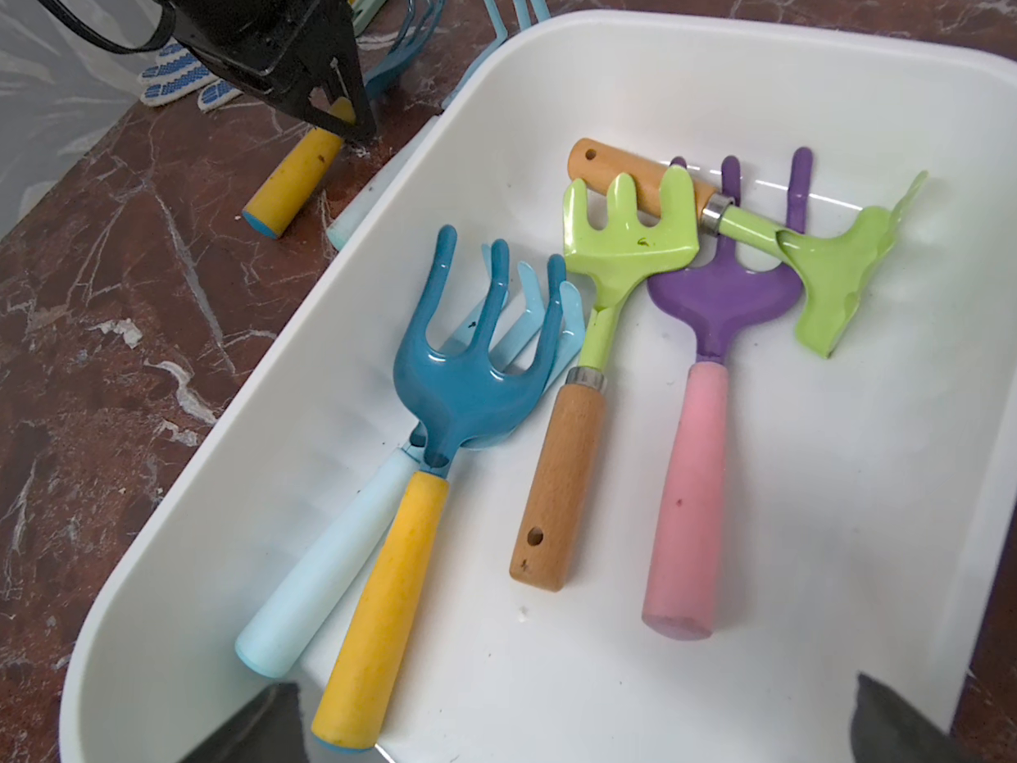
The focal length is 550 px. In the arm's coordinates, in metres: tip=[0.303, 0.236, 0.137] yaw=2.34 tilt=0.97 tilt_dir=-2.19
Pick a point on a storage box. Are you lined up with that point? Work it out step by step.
Storage box: at (779, 34)
Where the gripper would land if lowered straight down: (662, 705)
Gap right in the picture: about 0.074 m
Gap up in the picture: about 0.230 m
Picture right, in the arm's axes = (cos(yaw), sin(yaw)) = (cos(2.34), sin(2.34)) = (-0.696, 0.718)
Picture up, in the arm's axes = (-sin(yaw), cos(yaw)) = (-0.718, -0.696)
Move = gap right * picture right + gap up * picture up = 0.074 * (-0.696, 0.718) + 0.230 * (-0.718, -0.696) = (-0.217, -0.107) m
Target = tip + move = (0.303, 0.236) + (-0.217, -0.107) = (0.086, 0.129) m
Length of the move = sqrt((-0.217)^2 + (-0.107)^2) = 0.242 m
Lined up (within 0.02 m)? 0.242 >= 0.02, so no
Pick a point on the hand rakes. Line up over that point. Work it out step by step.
Hand rakes: at (687, 491)
Where the gripper would land if lowered straight down: (662, 705)
Gap right in the picture: about 0.017 m
Gap up in the picture: about 0.067 m
Picture right, in the arm's axes = (cos(yaw), sin(yaw)) = (cos(2.34), sin(2.34)) = (-0.696, 0.718)
Picture up, in the arm's axes = (-sin(yaw), cos(yaw)) = (-0.718, -0.696)
Move = gap right * picture right + gap up * picture up = 0.017 * (-0.696, 0.718) + 0.067 * (-0.718, -0.696) = (-0.060, -0.034) m
Target = tip + move = (0.303, 0.236) + (-0.060, -0.034) = (0.243, 0.202) m
Length of the move = sqrt((-0.060)^2 + (-0.034)^2) = 0.069 m
Lined up before the move (within 0.02 m)? 0.069 >= 0.02, so no
